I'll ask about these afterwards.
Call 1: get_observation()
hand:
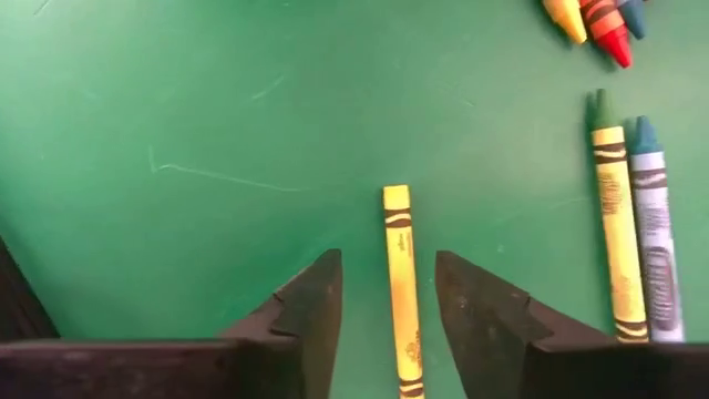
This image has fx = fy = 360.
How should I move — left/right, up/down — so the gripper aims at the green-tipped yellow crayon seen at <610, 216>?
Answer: 7.6 cm to the right, 1.0 cm up
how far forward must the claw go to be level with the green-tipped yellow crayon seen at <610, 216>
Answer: 1.6 cm
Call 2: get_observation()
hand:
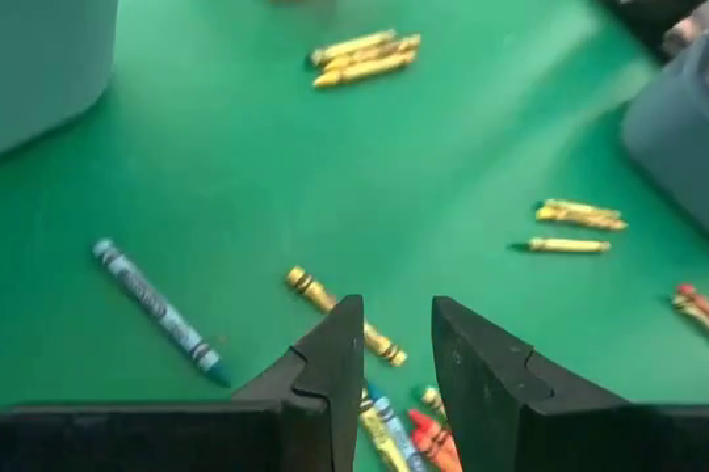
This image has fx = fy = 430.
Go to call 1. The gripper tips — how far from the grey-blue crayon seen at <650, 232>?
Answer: 9.1 cm
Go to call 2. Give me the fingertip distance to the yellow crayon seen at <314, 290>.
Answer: 12.3 cm
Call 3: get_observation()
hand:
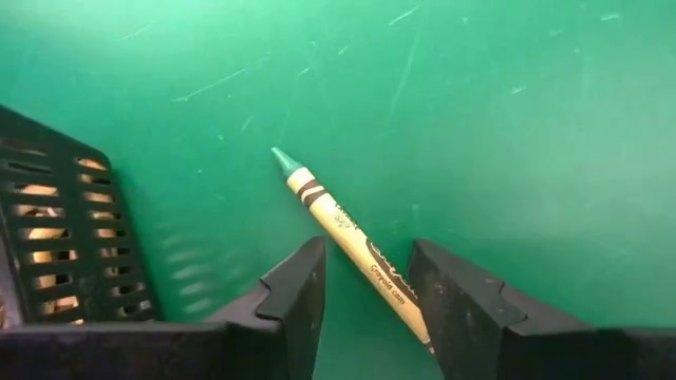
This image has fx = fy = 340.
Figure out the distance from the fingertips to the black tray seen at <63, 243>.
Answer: 9.3 cm
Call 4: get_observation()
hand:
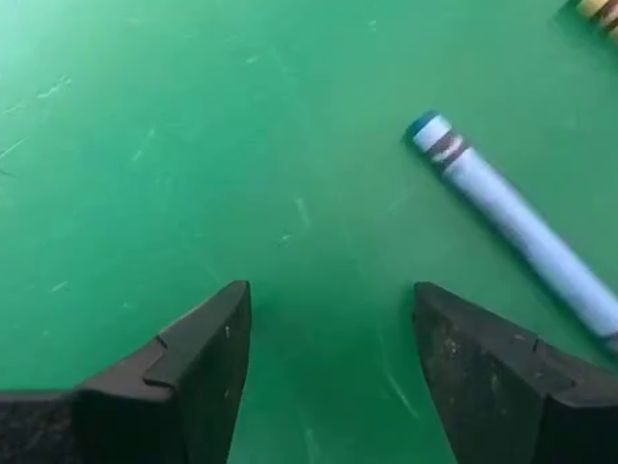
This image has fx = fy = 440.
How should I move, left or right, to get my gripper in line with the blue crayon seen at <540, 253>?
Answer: right
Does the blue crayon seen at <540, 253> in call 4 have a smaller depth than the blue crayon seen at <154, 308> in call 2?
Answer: yes
